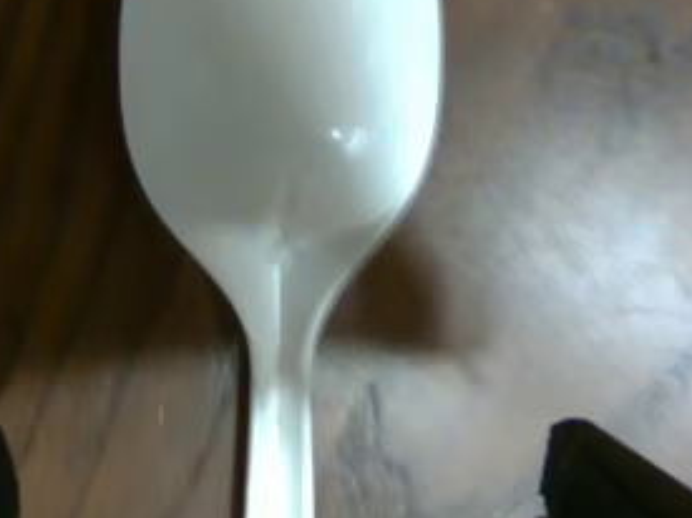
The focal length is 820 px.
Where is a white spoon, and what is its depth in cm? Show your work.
Location: (280, 1)
Endpoints: (147, 193), (411, 193)
Size in the image = 411 − 147 = 264 px
Actual size ≈ 3.3 cm
Depth = focal length × actual size ÷ size in the image = 820 × 3.3 ÷ 264 = 10.2 cm
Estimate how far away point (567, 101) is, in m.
0.104
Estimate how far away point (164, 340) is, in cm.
11.0
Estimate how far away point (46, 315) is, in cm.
10.8
